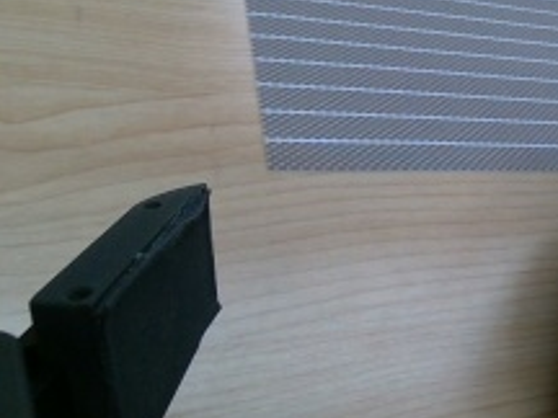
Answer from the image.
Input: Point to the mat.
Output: [556, 19]
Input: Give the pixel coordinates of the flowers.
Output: can't see any flowers
